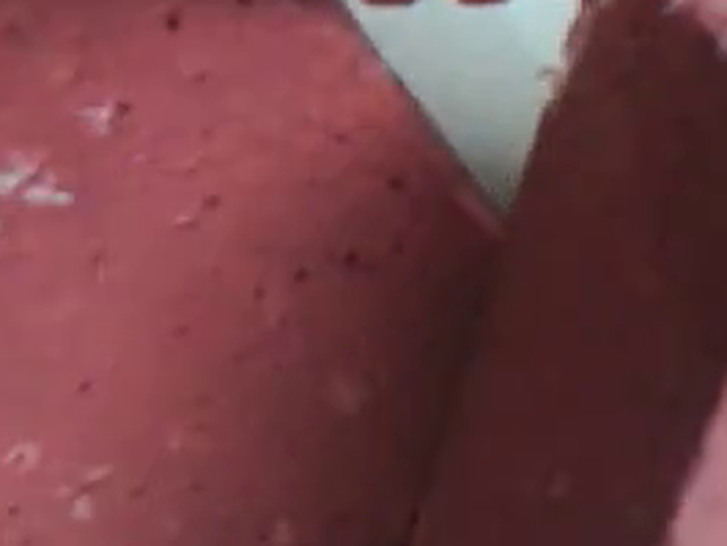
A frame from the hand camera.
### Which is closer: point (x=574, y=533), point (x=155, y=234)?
Point (x=574, y=533) is closer to the camera.

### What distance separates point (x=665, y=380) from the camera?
It's 0.096 m away.

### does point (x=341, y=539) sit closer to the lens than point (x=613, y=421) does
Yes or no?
no

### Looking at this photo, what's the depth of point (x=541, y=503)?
0.114 m.

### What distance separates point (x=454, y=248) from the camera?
It's 0.136 m away.

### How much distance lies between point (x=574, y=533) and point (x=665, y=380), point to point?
About 0.017 m.

